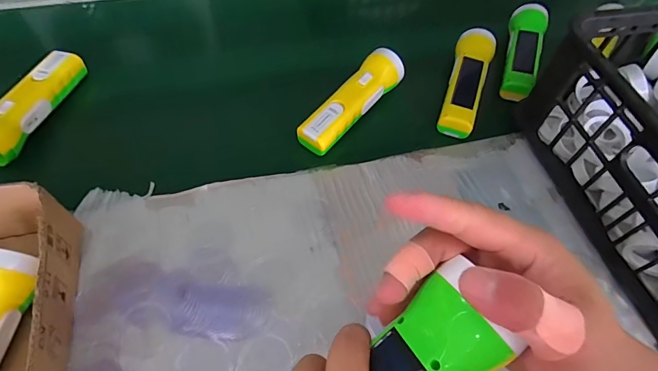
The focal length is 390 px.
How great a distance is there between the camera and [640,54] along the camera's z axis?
1.517 ft

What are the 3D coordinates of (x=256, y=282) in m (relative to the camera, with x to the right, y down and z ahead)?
(-0.068, 0.091, 0.368)

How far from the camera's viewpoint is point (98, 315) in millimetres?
336

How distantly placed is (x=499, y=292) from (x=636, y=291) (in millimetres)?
324

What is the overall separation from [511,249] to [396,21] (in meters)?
0.716

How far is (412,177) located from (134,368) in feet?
1.061

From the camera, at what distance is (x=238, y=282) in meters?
0.364

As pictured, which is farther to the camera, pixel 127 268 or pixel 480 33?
pixel 480 33

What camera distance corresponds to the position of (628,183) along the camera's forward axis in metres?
0.371

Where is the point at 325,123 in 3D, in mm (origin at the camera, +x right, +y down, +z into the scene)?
(-4, -71, 448)

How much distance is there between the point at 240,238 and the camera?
0.386 meters

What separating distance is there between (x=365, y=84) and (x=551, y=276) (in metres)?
0.352

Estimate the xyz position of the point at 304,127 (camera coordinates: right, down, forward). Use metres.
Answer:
(-0.028, -0.066, 0.450)

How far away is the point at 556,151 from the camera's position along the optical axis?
0.464m

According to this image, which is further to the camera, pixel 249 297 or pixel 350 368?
pixel 249 297

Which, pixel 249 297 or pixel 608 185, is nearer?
pixel 249 297

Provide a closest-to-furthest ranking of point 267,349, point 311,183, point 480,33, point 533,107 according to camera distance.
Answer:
point 267,349 → point 311,183 → point 533,107 → point 480,33

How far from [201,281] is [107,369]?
0.314ft

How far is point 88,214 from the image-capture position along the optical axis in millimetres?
390

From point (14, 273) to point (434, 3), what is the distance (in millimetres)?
790

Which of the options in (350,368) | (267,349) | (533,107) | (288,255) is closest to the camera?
(350,368)

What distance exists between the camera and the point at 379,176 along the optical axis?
0.441 metres

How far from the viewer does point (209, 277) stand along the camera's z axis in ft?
1.183
